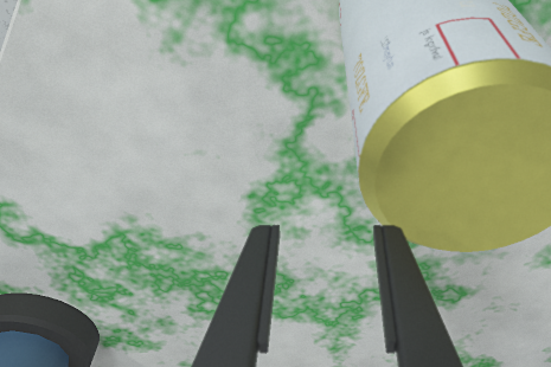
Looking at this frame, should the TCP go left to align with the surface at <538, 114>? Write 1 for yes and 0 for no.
0
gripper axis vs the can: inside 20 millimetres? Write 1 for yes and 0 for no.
0
